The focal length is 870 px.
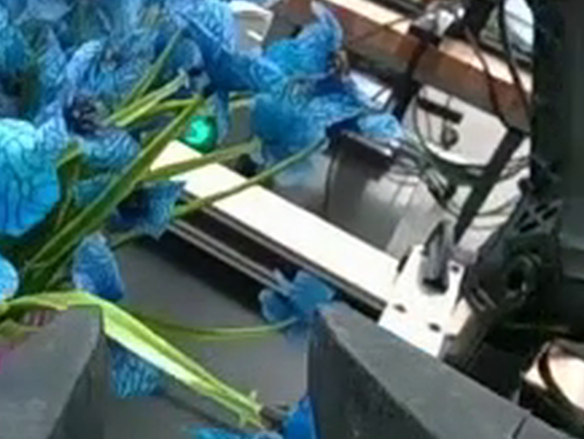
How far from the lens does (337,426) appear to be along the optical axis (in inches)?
3.74

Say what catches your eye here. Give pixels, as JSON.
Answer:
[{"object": "thin green stem", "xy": [187, 362]}]

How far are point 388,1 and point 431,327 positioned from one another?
48.51 inches

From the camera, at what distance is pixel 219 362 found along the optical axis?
630mm

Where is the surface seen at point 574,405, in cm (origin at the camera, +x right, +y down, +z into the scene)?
(21.5, 14.4, 73.0)

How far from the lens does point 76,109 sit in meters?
0.198

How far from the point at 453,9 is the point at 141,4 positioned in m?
1.635

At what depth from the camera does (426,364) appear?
0.291ft

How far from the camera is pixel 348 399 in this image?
0.301 feet

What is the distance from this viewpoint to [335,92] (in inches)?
9.71

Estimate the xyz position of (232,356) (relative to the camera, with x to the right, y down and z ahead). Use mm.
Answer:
(-45, 100, 642)

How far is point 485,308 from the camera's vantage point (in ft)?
2.177

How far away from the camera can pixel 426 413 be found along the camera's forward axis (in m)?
0.078
